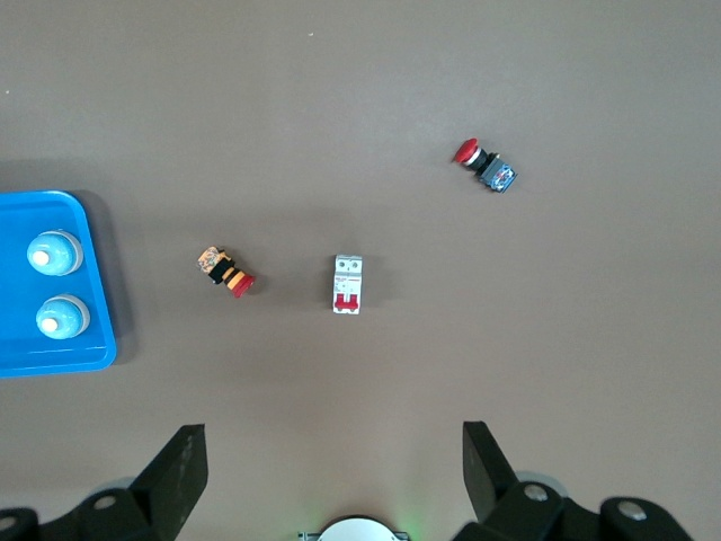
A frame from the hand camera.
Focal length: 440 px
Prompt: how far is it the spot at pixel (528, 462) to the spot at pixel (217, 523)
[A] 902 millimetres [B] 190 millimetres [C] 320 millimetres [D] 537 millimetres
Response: [D]

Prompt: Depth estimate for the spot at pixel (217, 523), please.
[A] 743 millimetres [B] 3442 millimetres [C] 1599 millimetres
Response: [A]

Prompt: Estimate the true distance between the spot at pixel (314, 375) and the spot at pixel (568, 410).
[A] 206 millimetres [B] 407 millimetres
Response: [B]

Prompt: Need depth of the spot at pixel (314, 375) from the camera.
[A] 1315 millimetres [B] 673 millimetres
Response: [B]

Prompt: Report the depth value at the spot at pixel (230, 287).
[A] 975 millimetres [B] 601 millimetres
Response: [B]

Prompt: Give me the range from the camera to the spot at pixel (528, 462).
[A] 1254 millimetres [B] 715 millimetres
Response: [B]

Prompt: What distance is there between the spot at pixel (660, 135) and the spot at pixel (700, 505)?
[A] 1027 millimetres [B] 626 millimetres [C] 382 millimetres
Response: [B]

